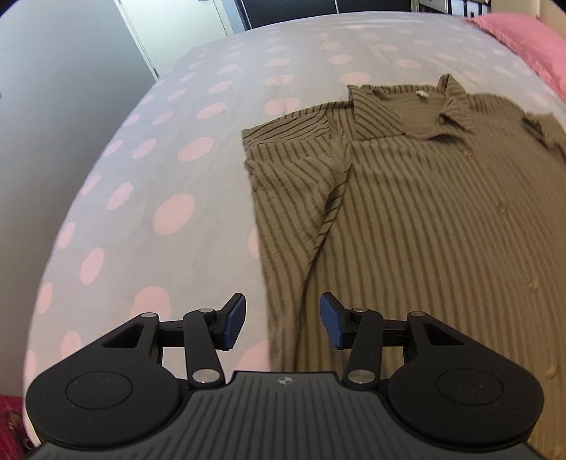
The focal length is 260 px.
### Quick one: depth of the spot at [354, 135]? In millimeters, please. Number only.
350

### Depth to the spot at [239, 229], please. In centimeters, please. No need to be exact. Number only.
31

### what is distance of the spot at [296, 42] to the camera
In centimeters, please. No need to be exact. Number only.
72

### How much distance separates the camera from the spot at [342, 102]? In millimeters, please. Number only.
401

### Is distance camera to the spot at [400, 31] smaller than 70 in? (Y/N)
Y

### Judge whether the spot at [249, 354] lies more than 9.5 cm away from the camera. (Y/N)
Y

